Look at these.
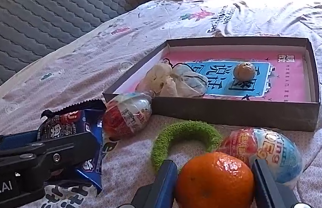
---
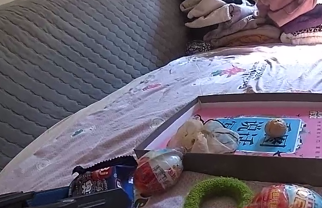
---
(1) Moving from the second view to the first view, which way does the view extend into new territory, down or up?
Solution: down
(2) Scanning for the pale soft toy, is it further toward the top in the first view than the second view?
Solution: yes
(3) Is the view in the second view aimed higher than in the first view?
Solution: yes
